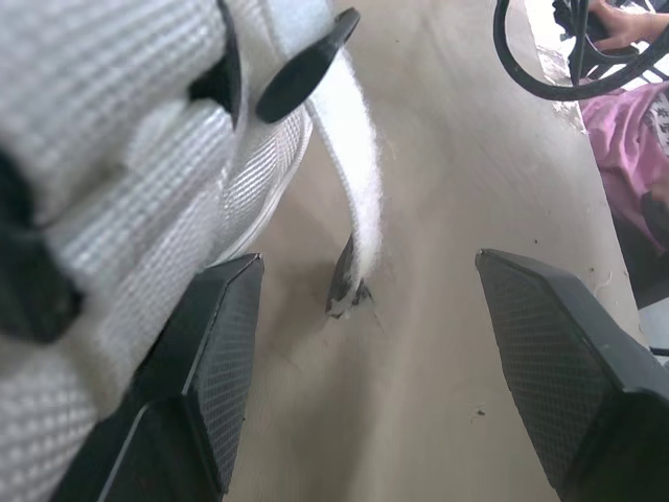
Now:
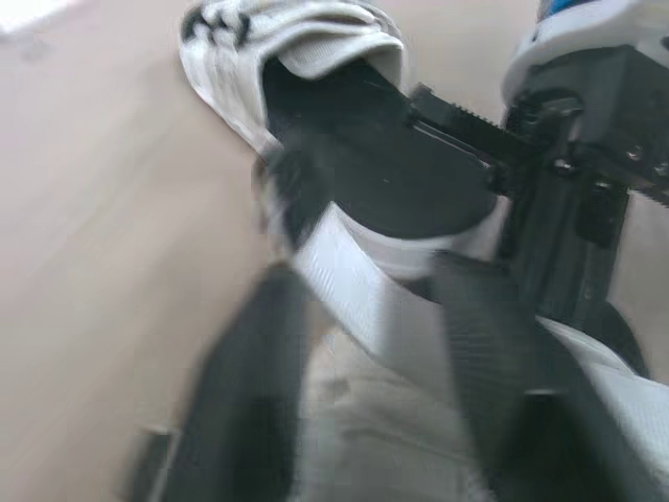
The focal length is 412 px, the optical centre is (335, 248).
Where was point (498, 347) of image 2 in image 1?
on the gripper
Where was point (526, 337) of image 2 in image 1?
on the gripper
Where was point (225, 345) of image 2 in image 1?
on the gripper
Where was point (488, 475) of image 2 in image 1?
on the gripper
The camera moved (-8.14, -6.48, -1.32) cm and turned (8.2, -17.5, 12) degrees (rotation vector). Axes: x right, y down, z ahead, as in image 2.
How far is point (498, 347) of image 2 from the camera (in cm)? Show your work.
Same point in image 1: it moves with the camera, so can't triangulate
Estimated depth ≈ 6.6 cm
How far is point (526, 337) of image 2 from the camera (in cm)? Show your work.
Same point in image 1: it moves with the camera, so can't triangulate
Estimated depth ≈ 6.5 cm
